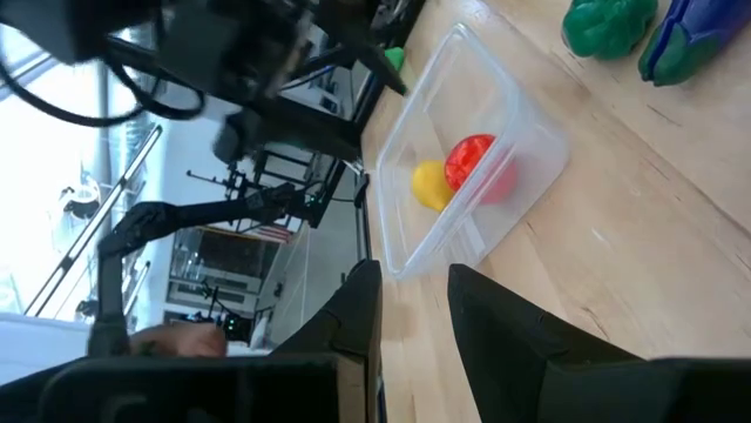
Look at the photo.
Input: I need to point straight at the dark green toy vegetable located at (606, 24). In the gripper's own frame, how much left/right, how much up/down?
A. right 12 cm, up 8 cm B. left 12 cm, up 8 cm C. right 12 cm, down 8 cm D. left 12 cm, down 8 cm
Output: A. right 12 cm, up 8 cm
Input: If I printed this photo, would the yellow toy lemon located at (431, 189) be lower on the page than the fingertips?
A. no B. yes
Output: A. no
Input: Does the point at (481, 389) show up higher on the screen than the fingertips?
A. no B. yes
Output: A. no
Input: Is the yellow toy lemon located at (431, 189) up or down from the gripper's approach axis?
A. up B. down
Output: B. down
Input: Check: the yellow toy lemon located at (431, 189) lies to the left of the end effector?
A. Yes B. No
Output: B. No
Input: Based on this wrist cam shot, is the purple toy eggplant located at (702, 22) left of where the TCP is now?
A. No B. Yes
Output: A. No
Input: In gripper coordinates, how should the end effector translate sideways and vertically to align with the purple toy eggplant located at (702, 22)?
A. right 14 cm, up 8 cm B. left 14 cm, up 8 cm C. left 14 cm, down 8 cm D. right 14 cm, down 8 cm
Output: A. right 14 cm, up 8 cm
